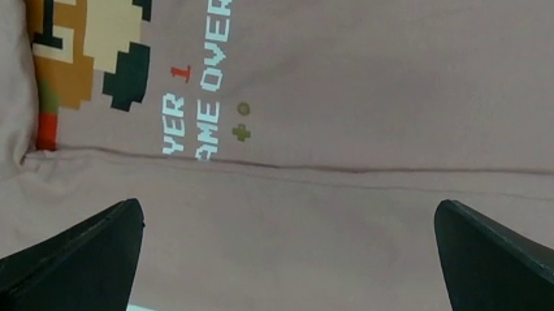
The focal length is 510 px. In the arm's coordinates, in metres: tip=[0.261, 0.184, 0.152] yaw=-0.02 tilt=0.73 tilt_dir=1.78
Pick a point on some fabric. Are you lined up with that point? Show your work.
Fabric: pixel (303, 38)
Spot straight below the gripper: (340, 143)
Error right in the picture ≈ -0.020 m
Error up in the picture ≈ 0.057 m
Picture right, in the arm's axes = (cos(yaw), sin(yaw)) = (cos(-0.02), sin(-0.02)) = (1.000, -0.020)
Picture up, in the arm's axes = (-sin(yaw), cos(yaw)) = (0.020, 1.000)
Move = error right × picture right + error up × picture up = -0.020 × (1.000, -0.020) + 0.057 × (0.020, 1.000) = (-0.019, 0.057) m
New position = tip + move = (0.261, 0.184) + (-0.019, 0.057) = (0.242, 0.241) m
Distance to move = √((-0.019)² + 0.057²) = 0.060 m
Lined up (within 0.02 m)? 0.060 ≥ 0.02, so no
